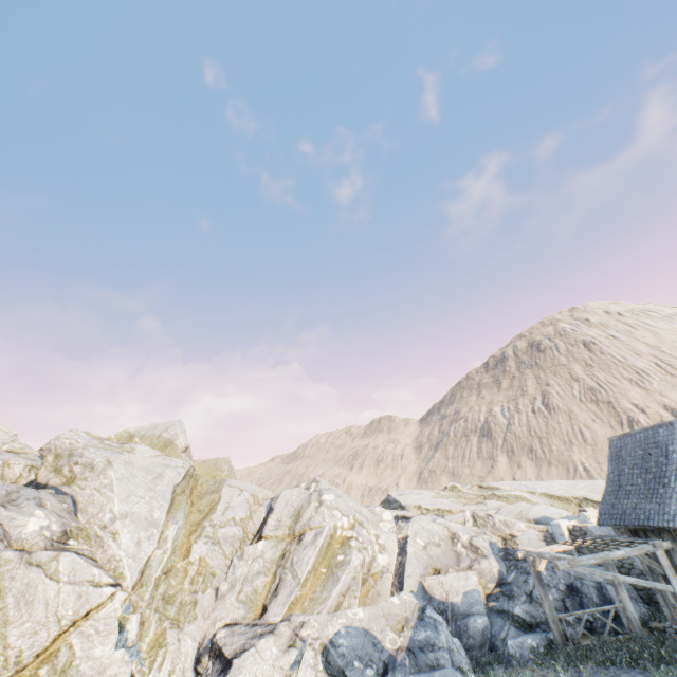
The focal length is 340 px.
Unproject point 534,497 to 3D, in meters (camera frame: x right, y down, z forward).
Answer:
(15.76, 12.79, 27.19)

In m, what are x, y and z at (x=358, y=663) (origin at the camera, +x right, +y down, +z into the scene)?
(0.63, 10.48, 10.91)

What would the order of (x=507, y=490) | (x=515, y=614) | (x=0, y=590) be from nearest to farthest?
(x=0, y=590)
(x=515, y=614)
(x=507, y=490)

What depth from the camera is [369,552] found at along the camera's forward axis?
1579cm

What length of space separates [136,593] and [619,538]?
17762 millimetres

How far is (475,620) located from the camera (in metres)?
13.7

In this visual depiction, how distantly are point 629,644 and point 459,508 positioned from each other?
16.1 meters

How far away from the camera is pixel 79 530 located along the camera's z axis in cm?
1413

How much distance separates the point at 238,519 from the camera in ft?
60.6

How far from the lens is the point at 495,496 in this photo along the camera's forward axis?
93.0 feet

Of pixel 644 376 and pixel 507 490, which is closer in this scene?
pixel 507 490

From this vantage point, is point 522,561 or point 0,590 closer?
point 0,590

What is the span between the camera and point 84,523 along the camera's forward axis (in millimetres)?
14453

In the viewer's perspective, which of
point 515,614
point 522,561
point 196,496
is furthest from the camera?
point 196,496

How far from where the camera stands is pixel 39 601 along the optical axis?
1137 centimetres

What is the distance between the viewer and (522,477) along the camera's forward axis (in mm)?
58375

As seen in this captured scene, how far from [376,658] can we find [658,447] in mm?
12499

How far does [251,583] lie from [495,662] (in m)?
9.71

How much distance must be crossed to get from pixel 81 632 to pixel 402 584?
1200 centimetres

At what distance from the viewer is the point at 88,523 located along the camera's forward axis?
1445 cm

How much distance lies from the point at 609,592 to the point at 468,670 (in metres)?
7.18

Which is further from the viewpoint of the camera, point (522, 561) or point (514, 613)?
point (522, 561)

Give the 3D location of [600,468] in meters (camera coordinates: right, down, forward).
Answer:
(39.57, 19.58, 51.16)
